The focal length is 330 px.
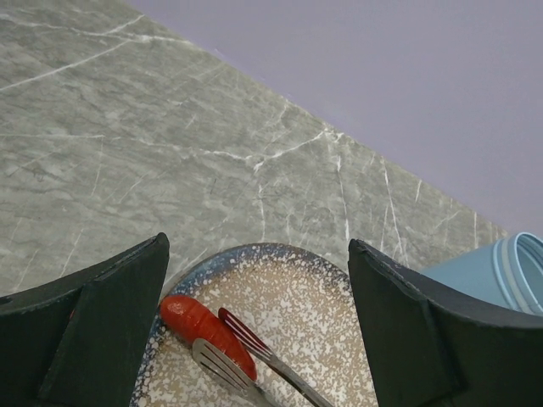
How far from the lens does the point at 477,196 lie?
24.23 inches

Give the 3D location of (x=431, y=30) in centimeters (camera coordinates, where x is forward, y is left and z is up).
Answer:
(40.7, -20.0, 21.8)

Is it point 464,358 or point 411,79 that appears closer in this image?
point 464,358

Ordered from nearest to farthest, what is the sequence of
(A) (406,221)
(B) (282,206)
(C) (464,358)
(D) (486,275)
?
(C) (464,358) → (D) (486,275) → (B) (282,206) → (A) (406,221)

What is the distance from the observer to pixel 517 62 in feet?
1.376

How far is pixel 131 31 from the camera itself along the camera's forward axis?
41.0cm

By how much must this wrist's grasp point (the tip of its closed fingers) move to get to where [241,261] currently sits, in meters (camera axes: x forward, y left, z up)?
(0.169, 0.022, -0.036)

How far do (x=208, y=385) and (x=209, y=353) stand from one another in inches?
1.56

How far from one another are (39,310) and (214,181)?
30.3 cm

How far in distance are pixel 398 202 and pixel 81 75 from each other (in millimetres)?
459

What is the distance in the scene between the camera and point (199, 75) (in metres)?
0.434

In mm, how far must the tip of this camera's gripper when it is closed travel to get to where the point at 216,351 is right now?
131

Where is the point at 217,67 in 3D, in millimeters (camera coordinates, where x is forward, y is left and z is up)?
(460, 73, 192)

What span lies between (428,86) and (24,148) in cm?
48.8

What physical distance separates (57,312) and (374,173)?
50.9 cm

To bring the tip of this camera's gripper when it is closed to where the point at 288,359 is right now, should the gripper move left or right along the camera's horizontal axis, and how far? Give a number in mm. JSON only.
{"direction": "right", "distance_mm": 22}

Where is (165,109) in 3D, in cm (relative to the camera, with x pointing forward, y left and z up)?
(37.9, 12.0, 11.0)

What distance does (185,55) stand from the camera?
43.8cm

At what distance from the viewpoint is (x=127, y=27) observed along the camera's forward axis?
1.345 ft

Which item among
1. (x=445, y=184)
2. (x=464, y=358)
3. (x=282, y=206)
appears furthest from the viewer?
(x=445, y=184)

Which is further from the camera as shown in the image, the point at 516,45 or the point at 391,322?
the point at 516,45

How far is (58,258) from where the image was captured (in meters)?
0.258

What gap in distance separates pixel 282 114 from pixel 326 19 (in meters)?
0.133

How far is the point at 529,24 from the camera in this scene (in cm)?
38.5

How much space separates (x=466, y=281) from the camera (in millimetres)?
336

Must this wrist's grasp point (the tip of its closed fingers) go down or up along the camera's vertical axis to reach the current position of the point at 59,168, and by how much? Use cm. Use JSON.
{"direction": "up", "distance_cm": 5.1}

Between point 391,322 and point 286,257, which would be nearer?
point 391,322
